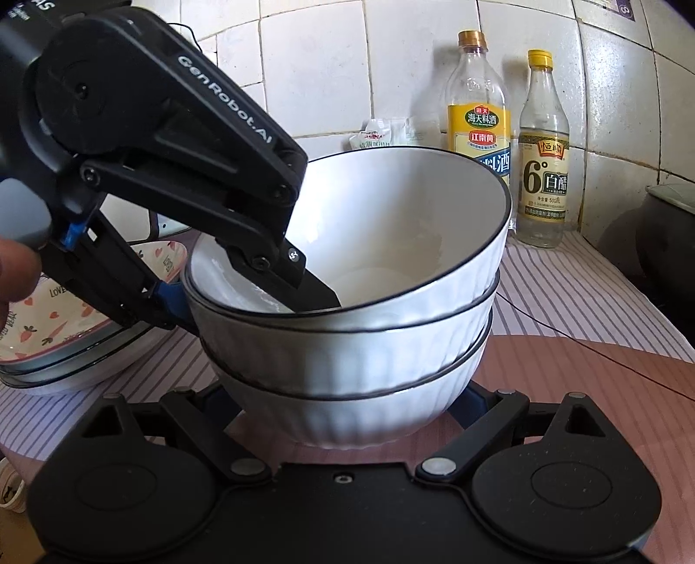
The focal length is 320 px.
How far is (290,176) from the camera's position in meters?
0.079

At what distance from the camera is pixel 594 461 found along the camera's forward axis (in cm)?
4.7

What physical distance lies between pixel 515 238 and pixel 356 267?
0.956 ft

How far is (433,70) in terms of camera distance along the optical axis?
1.075ft

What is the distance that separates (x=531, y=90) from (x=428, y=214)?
1.050ft

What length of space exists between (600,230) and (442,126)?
284 millimetres

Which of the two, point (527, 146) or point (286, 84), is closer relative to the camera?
point (527, 146)

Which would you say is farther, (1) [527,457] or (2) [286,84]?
(2) [286,84]

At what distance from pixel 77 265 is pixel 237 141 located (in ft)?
0.324

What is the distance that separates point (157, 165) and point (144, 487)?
0.076 meters

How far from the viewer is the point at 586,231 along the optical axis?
0.370m

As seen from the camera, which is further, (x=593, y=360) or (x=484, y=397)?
(x=593, y=360)

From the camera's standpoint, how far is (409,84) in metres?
0.346

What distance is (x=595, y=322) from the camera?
19.5 centimetres

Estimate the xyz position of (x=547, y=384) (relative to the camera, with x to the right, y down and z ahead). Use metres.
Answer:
(0.116, 0.048, 0.152)

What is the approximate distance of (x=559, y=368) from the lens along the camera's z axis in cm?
16.0

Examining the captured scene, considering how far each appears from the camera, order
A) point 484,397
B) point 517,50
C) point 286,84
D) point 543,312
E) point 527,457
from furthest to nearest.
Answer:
point 286,84, point 517,50, point 543,312, point 484,397, point 527,457

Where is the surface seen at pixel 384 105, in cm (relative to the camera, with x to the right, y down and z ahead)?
(5.6, -25.9, 36.9)

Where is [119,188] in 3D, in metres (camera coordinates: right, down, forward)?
(-0.058, -0.029, 0.066)

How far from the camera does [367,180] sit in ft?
0.483

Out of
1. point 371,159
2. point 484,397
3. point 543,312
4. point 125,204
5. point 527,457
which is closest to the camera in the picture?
point 527,457

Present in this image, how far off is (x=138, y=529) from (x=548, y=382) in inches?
7.58

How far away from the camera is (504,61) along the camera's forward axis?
0.294 meters
